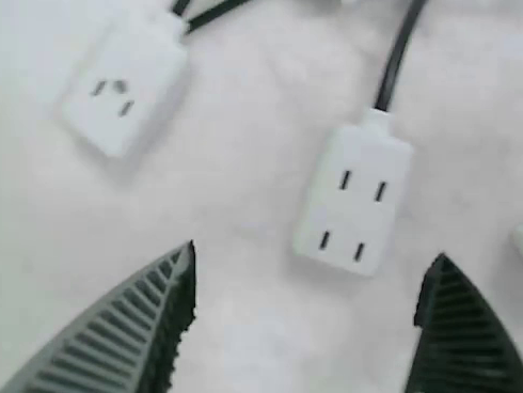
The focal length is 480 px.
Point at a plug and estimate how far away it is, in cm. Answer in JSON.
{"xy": [355, 194], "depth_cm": 15.5}
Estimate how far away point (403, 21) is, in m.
0.156
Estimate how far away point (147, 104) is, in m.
0.165
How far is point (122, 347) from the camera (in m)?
0.089
